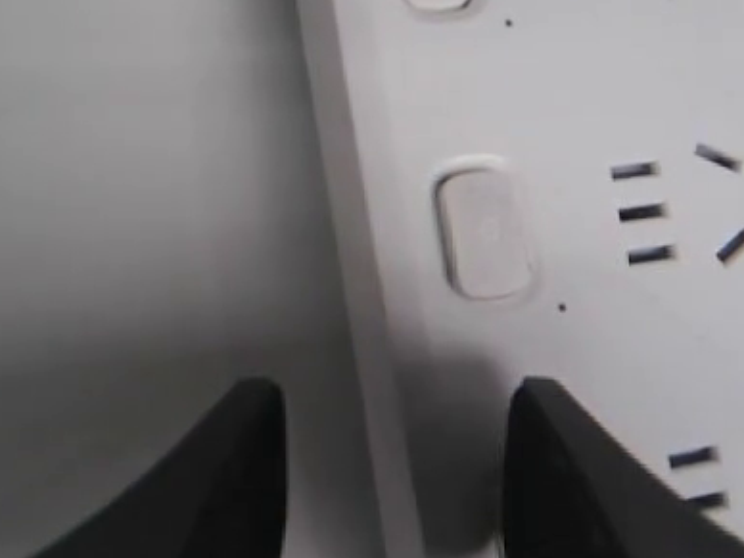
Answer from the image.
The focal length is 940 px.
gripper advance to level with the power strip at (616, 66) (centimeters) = 3
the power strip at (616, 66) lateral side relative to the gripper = right
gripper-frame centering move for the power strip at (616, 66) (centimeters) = right 3 / up 5
